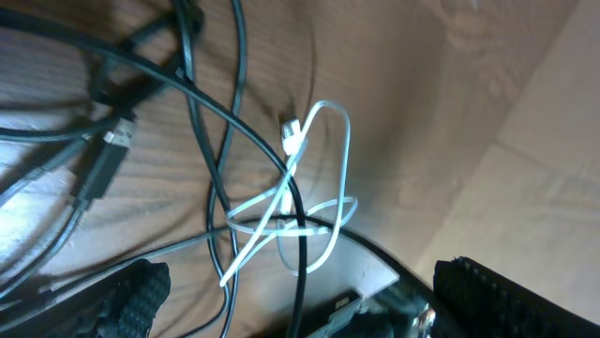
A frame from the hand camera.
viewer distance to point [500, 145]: 0.688 m
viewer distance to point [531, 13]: 0.450 m
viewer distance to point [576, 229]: 0.602 m
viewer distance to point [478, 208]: 0.713 m
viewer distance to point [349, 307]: 0.494 m
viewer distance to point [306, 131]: 0.227 m
